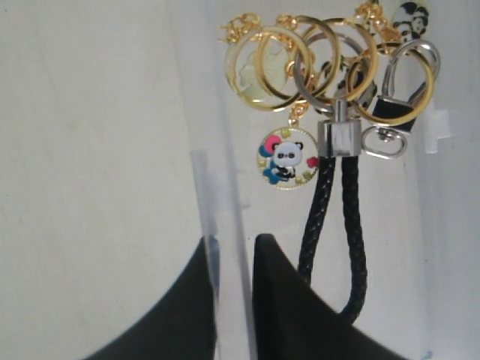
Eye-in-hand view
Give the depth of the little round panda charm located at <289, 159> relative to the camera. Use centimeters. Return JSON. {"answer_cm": 14.4}
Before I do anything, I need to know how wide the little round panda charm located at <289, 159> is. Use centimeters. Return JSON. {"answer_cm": 2.3}
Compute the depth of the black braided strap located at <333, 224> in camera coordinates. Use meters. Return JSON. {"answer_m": 0.241}
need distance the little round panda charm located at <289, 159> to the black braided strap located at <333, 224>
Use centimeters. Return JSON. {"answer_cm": 11.4}
